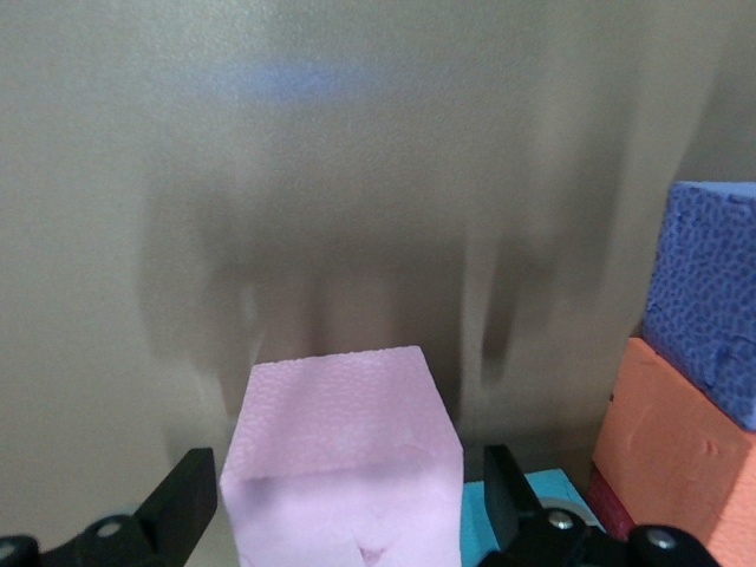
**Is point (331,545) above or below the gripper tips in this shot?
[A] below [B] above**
A

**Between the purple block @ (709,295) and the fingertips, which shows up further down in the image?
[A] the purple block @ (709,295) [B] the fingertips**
B

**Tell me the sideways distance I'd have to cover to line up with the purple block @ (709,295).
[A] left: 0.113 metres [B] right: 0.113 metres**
B

